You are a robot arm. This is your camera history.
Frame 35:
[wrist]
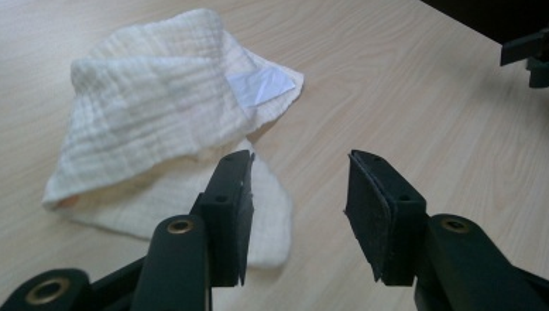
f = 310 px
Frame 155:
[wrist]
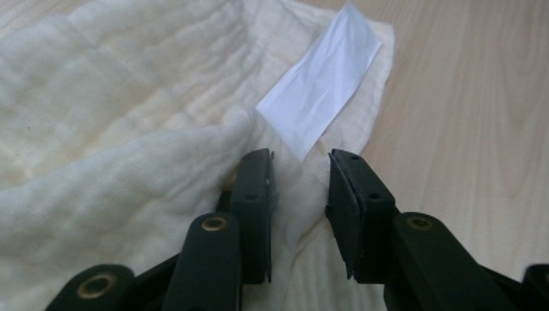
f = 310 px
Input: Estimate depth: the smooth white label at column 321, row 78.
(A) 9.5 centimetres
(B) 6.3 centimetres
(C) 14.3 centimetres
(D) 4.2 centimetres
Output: (C)
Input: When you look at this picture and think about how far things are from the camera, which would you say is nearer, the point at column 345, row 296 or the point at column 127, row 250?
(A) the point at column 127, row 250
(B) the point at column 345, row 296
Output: (A)
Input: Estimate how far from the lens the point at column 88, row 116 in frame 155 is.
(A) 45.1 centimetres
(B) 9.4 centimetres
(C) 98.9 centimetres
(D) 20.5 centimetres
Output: (B)
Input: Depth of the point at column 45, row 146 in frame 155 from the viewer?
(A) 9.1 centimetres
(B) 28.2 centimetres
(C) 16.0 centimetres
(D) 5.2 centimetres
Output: (A)
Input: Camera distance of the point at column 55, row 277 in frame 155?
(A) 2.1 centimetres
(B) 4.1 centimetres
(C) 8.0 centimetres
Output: (C)
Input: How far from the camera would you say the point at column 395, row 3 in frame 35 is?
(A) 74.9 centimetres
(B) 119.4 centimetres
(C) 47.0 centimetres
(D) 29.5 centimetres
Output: (C)
